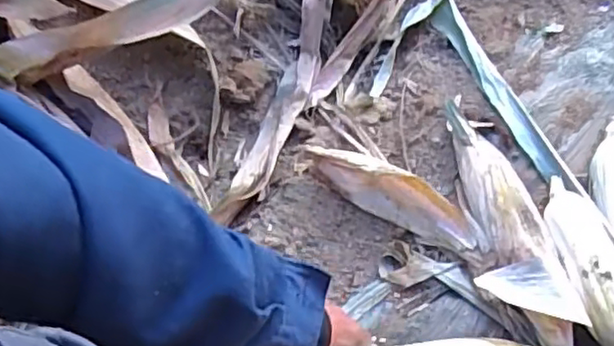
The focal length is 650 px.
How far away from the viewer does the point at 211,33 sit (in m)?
0.921

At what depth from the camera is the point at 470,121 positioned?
2.698ft

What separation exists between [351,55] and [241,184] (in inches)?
9.68

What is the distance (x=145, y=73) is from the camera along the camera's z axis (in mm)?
892

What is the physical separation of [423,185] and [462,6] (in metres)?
0.318

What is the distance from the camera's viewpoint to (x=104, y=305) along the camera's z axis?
0.404m

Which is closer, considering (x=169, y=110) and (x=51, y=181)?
(x=51, y=181)

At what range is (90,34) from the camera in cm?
79.8

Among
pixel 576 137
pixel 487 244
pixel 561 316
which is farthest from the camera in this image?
pixel 576 137

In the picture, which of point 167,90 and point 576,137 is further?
point 167,90

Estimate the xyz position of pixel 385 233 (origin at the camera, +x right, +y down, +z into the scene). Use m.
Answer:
(0.098, 0.075, 0.795)

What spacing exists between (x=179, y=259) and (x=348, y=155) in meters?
0.365

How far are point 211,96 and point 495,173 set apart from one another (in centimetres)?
39.4

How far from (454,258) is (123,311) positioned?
0.448 m

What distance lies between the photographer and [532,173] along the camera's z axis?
2.626 feet

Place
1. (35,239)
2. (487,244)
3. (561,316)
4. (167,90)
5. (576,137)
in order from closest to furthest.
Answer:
(35,239)
(561,316)
(487,244)
(576,137)
(167,90)

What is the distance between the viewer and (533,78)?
33.83 inches

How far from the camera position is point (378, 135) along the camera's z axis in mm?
831

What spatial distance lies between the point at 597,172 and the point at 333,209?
0.328 metres

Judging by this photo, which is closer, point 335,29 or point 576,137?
point 576,137

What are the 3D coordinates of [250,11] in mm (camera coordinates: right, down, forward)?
(-74, -222, 925)

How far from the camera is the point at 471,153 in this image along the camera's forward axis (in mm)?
788

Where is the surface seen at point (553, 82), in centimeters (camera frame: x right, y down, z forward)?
(33.7, -12.5, 85.6)
